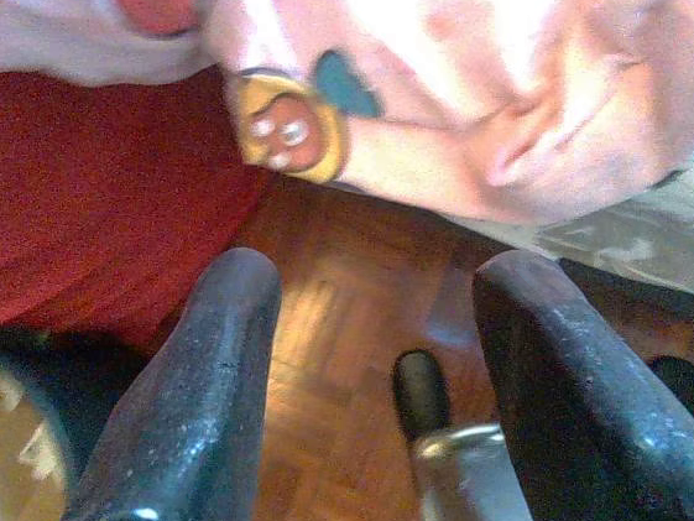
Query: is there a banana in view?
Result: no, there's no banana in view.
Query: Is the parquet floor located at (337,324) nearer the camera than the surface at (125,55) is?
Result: No
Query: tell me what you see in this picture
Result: two dark gripper fingers point over a brown wooden floor, with pink patterned fabric and red fabric beyond them and a shiny metallic object with a dark tip near the bottom.
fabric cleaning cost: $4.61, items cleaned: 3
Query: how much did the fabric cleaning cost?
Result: $4.61
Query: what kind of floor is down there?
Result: it's a brown wooden floor with a parquet pattern.
